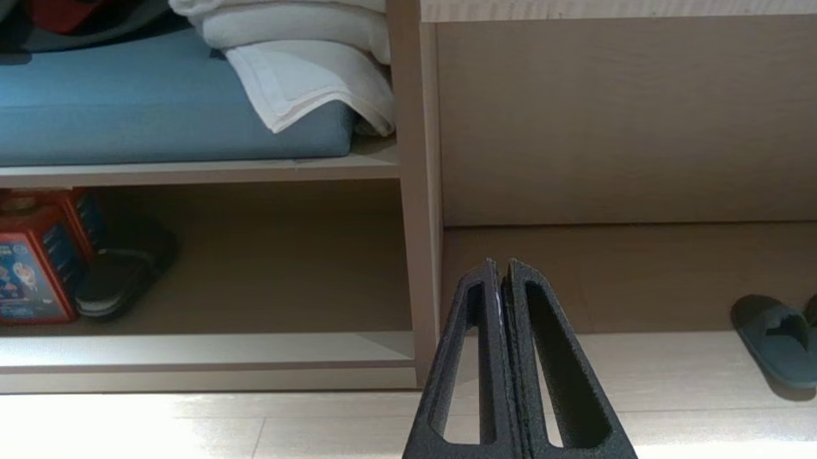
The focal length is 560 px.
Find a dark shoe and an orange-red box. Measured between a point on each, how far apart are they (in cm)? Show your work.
Dark shoe: pixel (772, 328), depth ≈ 102.1 cm
Orange-red box: pixel (15, 247), depth ≈ 92.5 cm
Gap in the image plane ≈ 131.7 cm
Depth gap = 102.1 − 92.5 = 9.6 cm
Distance = √(gap in the image plane² + depth gap²) = √(131.7² + 9.6²) = 132.0 cm
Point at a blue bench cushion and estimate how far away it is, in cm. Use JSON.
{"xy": [138, 100], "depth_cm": 70.0}
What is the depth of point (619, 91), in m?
1.166
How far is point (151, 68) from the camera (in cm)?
74.3
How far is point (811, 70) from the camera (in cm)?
114.5
